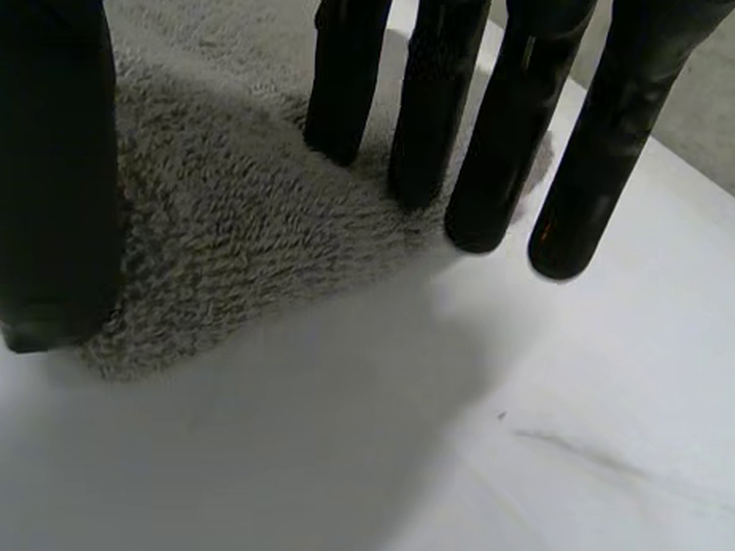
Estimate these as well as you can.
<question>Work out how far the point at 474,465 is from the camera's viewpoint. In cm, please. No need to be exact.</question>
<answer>around 14 cm</answer>
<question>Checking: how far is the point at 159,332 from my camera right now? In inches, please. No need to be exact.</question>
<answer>around 5 in</answer>
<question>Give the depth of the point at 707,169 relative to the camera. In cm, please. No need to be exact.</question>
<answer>around 59 cm</answer>
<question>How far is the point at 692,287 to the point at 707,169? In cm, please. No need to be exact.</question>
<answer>around 33 cm</answer>
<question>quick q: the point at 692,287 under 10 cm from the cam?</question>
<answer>no</answer>
